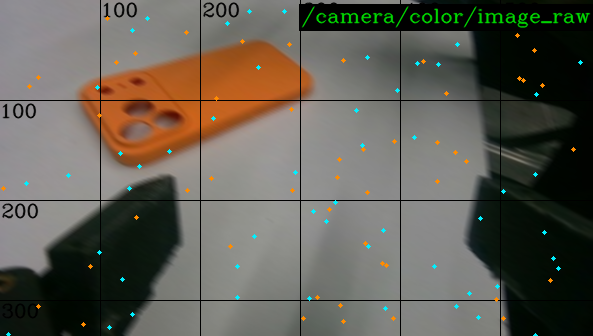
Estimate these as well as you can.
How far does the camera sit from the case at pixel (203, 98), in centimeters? Close to 20.5 centimetres.
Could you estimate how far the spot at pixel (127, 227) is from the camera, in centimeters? Around 6.0 centimetres.
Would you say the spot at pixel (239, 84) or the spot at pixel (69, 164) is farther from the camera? The spot at pixel (239, 84), by depth.
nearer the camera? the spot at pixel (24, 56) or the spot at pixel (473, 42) The spot at pixel (24, 56) is nearer the lens.
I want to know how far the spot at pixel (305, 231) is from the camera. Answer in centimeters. Somewhere near 16.8 centimetres.
